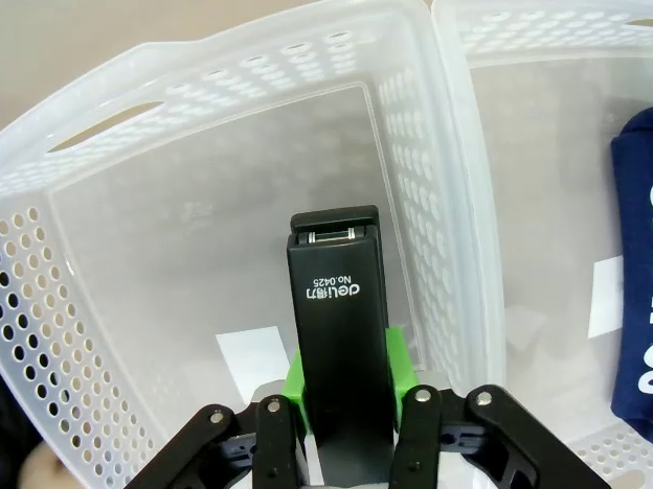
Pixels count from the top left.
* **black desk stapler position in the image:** (338, 336)
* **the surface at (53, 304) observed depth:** 168mm
